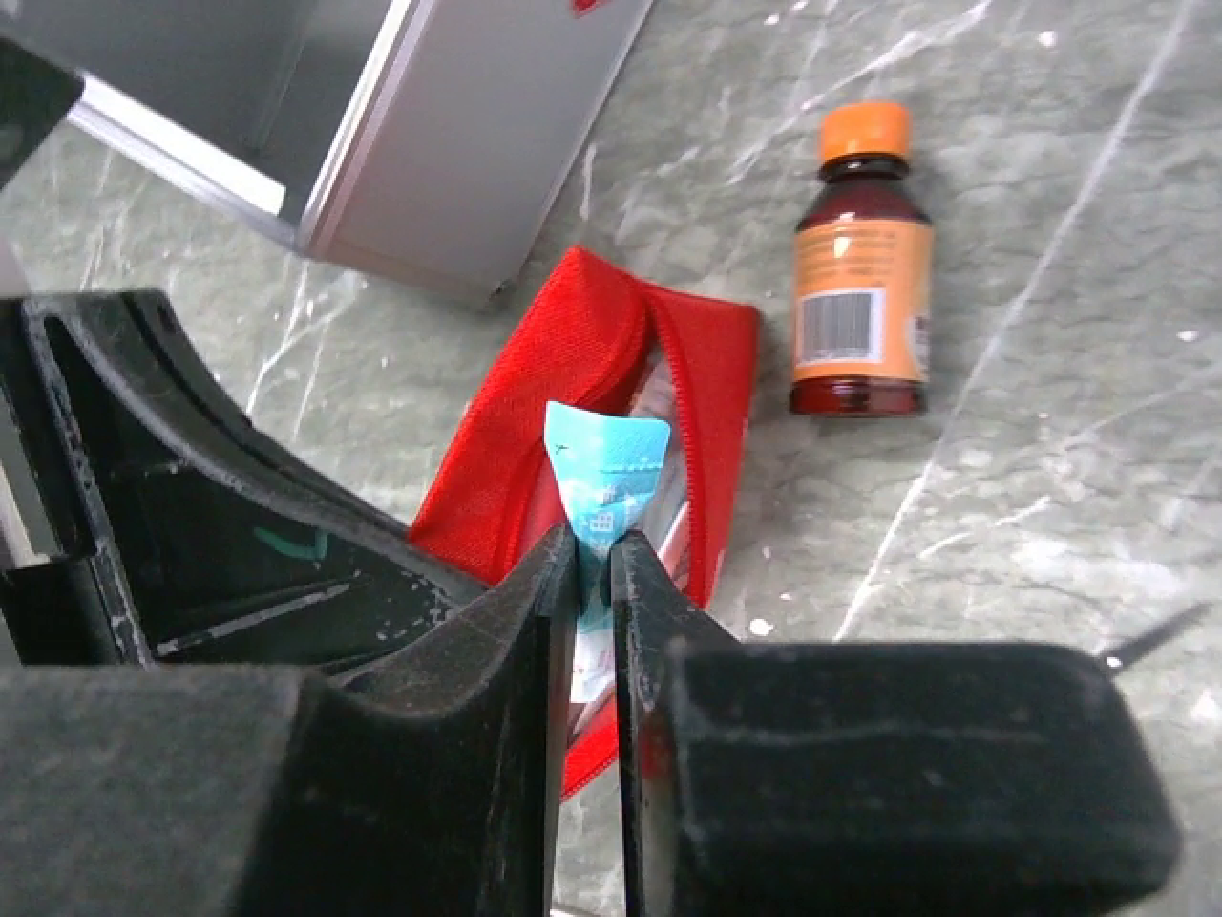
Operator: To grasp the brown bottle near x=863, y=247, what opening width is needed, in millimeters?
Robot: 41 mm, roughly.
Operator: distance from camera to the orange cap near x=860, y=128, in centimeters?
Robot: Depth: 23.8 cm.
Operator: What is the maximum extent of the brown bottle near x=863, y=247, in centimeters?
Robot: I'd guess 10.0 cm.
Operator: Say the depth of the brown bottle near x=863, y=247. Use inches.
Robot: 9.0 in from the camera.
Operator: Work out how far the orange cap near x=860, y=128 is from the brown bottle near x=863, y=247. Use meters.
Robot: ~0.041 m
